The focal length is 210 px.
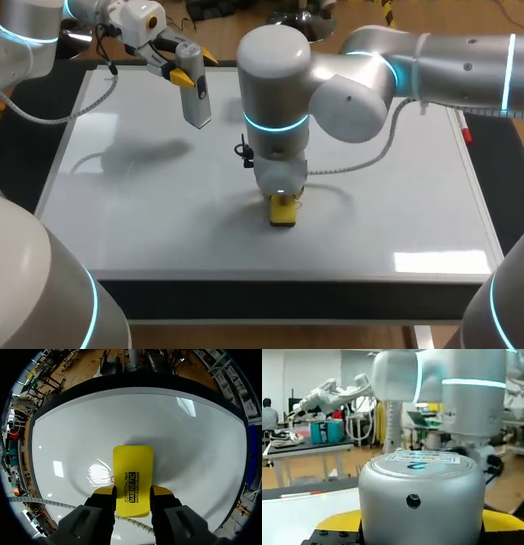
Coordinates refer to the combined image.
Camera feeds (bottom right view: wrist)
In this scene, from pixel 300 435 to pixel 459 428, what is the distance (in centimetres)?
163.5

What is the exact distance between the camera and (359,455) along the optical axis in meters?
4.103

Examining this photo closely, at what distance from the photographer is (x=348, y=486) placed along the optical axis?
2.333 ft

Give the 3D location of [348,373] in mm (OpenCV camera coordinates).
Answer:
(-1139, -1733, 4759)

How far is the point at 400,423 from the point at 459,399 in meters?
2.200

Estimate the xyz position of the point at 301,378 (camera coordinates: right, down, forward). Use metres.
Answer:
(-2.173, -1.497, 4.328)

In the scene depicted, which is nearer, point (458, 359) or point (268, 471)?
point (458, 359)

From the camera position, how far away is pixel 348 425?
4.835m

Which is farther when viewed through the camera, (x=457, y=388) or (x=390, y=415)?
(x=390, y=415)

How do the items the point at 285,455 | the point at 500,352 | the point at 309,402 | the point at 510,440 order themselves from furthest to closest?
the point at 510,440, the point at 309,402, the point at 285,455, the point at 500,352

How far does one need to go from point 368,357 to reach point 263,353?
2655 mm

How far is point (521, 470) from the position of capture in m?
2.645

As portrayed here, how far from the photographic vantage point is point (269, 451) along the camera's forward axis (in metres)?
1.347

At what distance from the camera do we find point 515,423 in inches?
111.18

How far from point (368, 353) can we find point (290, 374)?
6.683ft

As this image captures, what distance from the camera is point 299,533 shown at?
0.423m

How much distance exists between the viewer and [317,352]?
4.389 metres
